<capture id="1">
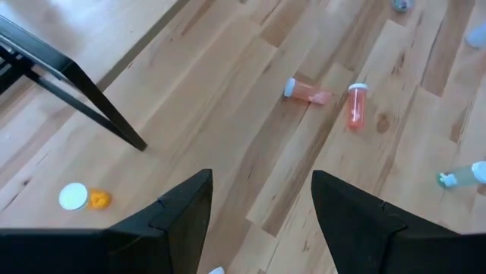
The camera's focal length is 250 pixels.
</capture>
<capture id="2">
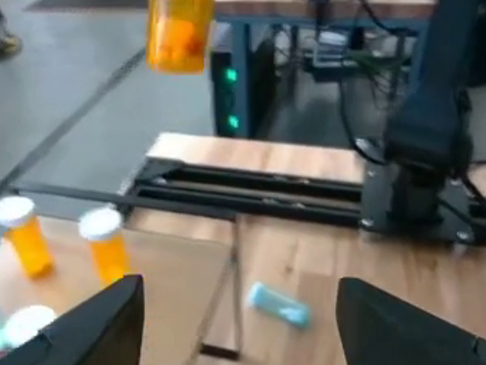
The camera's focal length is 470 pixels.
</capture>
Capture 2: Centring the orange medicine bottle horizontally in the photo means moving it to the right.
